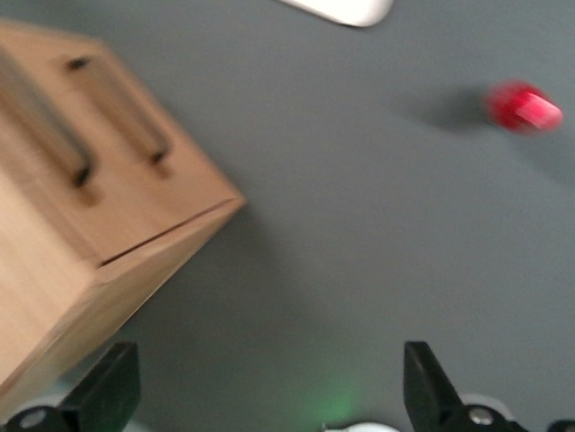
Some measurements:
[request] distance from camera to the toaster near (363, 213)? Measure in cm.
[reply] Toaster not found.
[request] Point to a cabinet, then give the depth in cm.
[reply] (20, 265), 38.1 centimetres
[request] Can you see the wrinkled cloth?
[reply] No.
[request] From this vantage point, how far off is the surface at (300, 121)? Measure in cm.
[reply] 63.3
[request] For this image, determine the depth of the surface at (454, 12). Measure in cm.
[reply] 54.5
